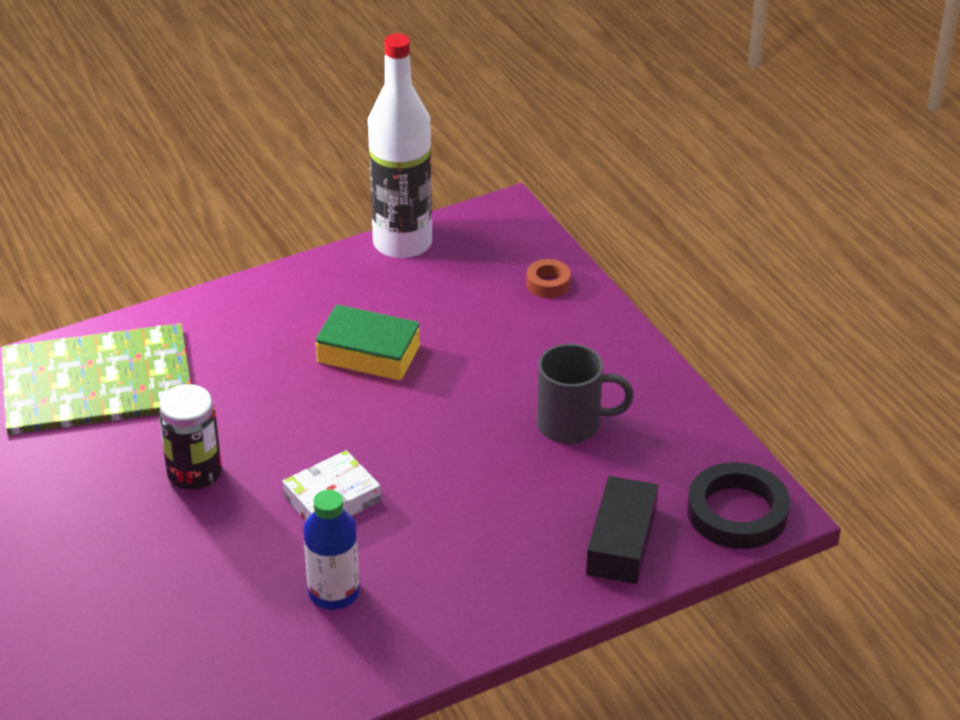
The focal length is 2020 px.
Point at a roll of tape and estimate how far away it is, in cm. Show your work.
Position in the image: (734, 529)
Edge pixels: (687, 505), (789, 505)
Apparent size = 789 - 687 = 102 px
True size: about 11.2 cm
Distance from the camera = focal length * true size / apparent size = 2020 * 11.2 / 102 = 221.8 cm
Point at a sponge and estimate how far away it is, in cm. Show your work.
Position in the image: (368, 342)
Edge pixels: (320, 331), (415, 352)
Apparent size = sqrt((415 - 320)^2 + (352 - 331)^2) = 97 px
True size: about 11.6 cm
Distance from the camera = focal length * true size / apparent size = 2020 * 11.6 / 97 = 241.6 cm
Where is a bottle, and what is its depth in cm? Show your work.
Position in the image: (400, 160)
Edge pixels: (370, 146), (430, 145)
Apparent size = sqrt((430 - 370)^2 + (146 - 145)^2) = 60 px
True size: about 7.4 cm
Distance from the camera = focal length * true size / apparent size = 2020 * 7.4 / 60 = 249.1 cm
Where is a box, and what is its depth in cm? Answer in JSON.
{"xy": [333, 477], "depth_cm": 224.2}
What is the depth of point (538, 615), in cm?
212.5
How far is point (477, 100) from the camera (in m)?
4.08
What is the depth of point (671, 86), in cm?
411.8
